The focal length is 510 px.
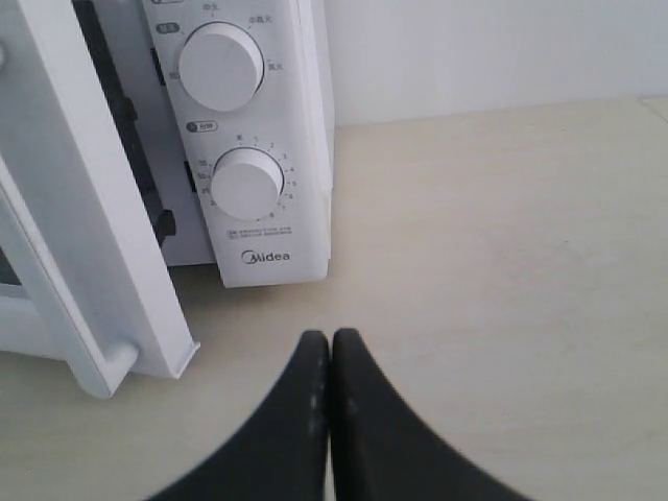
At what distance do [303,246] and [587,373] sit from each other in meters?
0.201

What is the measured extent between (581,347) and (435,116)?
1.297 ft

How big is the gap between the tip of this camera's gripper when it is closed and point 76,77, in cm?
16.6

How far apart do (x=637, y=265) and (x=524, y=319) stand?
0.362ft

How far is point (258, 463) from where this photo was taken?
6.7 centimetres

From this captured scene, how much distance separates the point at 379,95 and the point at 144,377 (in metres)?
0.443

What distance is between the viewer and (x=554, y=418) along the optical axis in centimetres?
30.0

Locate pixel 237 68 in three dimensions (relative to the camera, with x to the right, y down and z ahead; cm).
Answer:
(-5.2, -8.8, 28.4)

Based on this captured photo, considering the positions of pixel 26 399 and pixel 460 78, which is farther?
pixel 460 78

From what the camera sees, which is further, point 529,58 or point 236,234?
point 529,58

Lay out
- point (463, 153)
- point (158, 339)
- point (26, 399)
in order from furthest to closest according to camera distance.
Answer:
point (463, 153) > point (26, 399) > point (158, 339)

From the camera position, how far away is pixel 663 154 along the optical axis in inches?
20.85

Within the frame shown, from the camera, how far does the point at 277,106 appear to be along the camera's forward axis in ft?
1.017

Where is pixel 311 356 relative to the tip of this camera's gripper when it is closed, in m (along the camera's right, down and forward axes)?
(-0.003, -0.007, -0.020)

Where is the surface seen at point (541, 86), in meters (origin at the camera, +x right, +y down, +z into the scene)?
(0.257, -0.176, 0.639)

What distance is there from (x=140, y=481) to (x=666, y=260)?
399 millimetres

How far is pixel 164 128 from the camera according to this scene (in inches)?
13.65

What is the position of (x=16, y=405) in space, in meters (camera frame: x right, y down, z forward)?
(-0.214, 0.120, 0.352)

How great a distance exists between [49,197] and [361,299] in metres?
0.236

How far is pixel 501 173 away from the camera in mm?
534

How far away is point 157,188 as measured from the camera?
380 millimetres

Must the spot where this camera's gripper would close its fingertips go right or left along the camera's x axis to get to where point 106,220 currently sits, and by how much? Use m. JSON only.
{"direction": "left", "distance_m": 0.102}

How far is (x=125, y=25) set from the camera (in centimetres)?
30.5

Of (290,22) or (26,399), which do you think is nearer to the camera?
(290,22)

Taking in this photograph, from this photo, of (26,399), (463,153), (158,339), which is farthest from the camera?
(463,153)

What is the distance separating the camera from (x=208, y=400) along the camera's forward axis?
337 millimetres

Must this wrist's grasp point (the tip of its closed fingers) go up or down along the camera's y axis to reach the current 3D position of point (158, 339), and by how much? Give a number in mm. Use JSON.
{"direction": "down", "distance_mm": 28}
